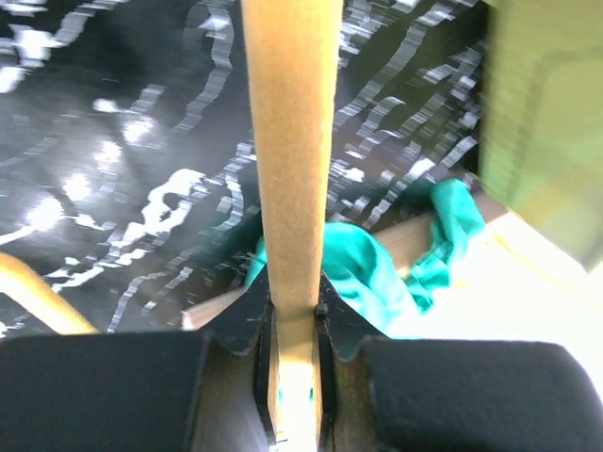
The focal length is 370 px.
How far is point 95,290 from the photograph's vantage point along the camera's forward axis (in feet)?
0.68

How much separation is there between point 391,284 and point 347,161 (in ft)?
0.38

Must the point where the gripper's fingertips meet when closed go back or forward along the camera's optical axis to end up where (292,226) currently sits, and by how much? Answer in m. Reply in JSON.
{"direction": "back", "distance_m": 0.072}

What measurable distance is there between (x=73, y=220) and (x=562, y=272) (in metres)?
0.82

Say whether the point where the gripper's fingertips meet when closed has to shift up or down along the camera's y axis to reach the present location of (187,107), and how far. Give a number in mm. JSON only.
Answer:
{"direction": "up", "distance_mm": 78}

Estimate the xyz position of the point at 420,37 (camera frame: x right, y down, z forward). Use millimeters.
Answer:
(81, -132, 249)

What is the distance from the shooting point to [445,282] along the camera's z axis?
0.38 metres

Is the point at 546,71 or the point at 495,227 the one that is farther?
the point at 495,227

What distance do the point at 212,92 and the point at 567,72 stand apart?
0.717 feet

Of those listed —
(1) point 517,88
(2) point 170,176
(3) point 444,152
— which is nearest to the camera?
(2) point 170,176

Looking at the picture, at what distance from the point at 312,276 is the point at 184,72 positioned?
123mm

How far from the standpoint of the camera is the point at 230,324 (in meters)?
0.09

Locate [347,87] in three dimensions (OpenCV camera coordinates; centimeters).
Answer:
(2.8, -9.1, 23.4)

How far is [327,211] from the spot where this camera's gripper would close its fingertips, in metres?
0.16

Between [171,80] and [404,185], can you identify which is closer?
[171,80]

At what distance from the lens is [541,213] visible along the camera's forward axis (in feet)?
1.20

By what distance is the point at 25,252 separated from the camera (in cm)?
16.7

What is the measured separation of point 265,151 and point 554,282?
82.4 cm

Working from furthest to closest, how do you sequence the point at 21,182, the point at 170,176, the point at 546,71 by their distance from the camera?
the point at 546,71 → the point at 170,176 → the point at 21,182

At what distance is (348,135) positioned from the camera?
26.4 centimetres

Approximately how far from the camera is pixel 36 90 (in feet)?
0.44

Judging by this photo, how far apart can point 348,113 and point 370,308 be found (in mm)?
150

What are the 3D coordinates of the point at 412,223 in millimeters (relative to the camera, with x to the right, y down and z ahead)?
(125, -7, 420)

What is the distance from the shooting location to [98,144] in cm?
15.9

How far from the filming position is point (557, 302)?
2.281 feet

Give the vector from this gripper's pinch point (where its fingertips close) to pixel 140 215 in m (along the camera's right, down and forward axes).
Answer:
(-0.084, -0.027, 0.045)

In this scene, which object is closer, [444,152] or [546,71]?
[546,71]
